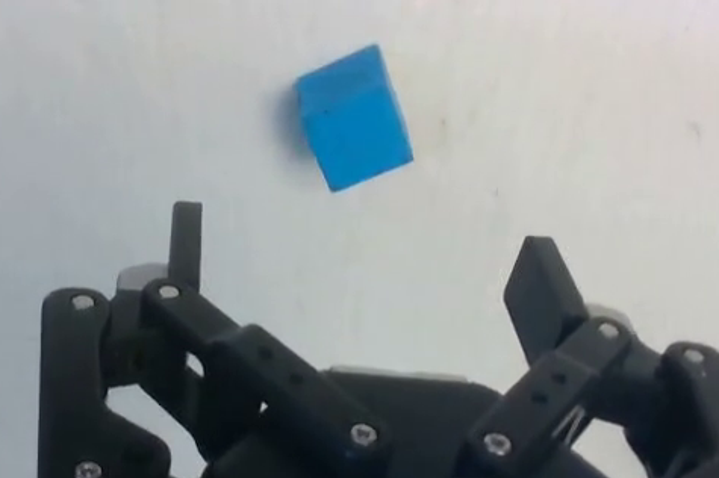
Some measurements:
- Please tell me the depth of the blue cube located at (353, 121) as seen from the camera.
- 48.9 cm
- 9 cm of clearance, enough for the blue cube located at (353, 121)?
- yes
